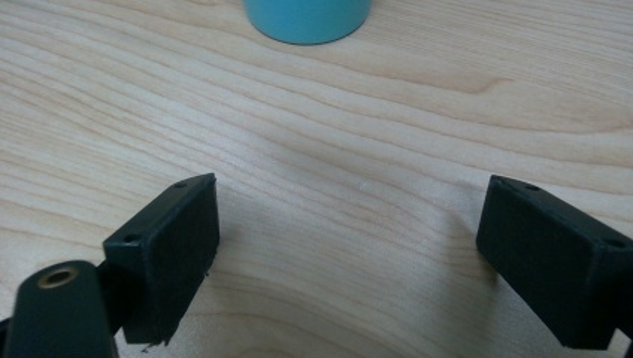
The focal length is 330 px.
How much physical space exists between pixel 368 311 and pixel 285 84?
90 mm

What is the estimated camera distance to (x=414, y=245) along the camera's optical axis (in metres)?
0.101

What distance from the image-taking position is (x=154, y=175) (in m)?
0.114

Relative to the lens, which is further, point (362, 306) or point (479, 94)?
point (479, 94)

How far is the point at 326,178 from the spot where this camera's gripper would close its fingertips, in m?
0.009

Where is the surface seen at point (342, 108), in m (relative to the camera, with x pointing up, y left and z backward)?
(0.027, -0.010, -0.127)

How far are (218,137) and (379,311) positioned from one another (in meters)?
0.081

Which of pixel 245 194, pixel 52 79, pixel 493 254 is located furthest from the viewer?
pixel 52 79

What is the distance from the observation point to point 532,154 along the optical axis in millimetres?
116

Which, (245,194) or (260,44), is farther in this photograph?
(260,44)

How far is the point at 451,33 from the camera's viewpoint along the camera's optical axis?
0.478 feet

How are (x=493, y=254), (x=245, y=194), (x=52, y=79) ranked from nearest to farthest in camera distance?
(x=493, y=254) → (x=245, y=194) → (x=52, y=79)

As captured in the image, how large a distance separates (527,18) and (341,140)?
0.369 feet

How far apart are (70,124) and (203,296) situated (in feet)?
0.291

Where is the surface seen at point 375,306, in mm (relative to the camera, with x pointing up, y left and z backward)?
(-37, -17, -93)

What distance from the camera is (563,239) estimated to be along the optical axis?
64 millimetres

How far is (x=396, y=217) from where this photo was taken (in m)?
0.106

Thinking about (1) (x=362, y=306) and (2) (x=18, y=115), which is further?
(2) (x=18, y=115)

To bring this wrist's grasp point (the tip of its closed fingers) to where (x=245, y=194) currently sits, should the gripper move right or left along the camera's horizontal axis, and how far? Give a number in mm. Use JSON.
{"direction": "left", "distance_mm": 33}

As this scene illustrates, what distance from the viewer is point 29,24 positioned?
152 millimetres

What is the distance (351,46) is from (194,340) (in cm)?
12.6

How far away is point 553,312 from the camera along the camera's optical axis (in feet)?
0.220

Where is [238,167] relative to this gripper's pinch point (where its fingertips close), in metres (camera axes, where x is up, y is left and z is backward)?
(0.010, 0.036, -0.002)

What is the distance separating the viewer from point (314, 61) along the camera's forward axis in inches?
5.43

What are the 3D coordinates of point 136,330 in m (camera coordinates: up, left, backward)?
(-0.028, 0.033, -0.060)

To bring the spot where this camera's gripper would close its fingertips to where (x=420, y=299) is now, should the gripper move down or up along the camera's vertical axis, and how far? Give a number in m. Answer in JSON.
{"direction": "down", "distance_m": 0.028}

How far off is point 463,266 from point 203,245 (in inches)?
2.97
